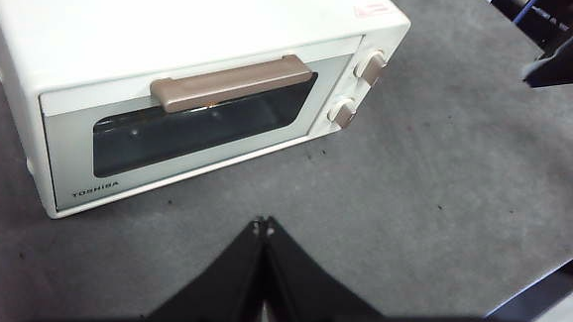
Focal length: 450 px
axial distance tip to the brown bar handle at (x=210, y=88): 0.220 meters
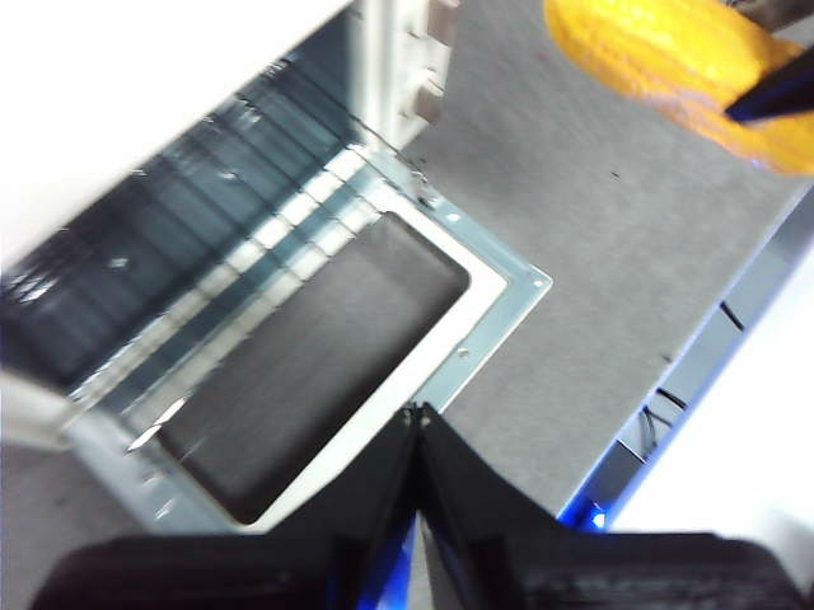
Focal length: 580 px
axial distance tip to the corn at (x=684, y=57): 0.101 meters
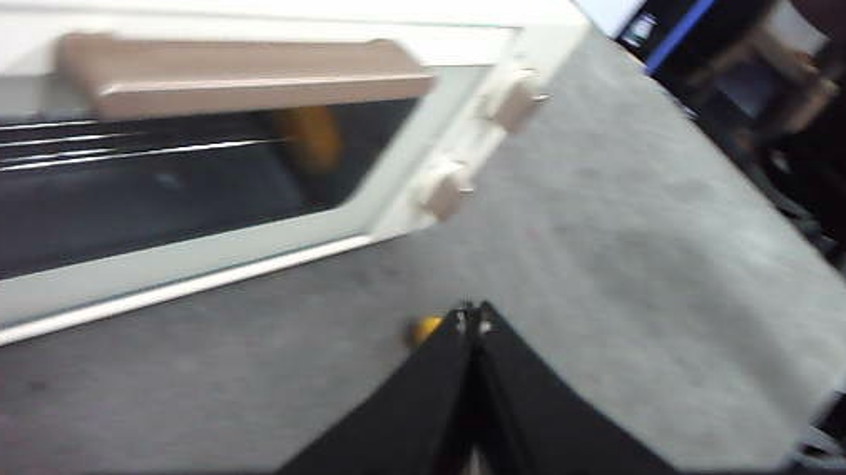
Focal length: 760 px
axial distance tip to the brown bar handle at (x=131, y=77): 0.094 meters
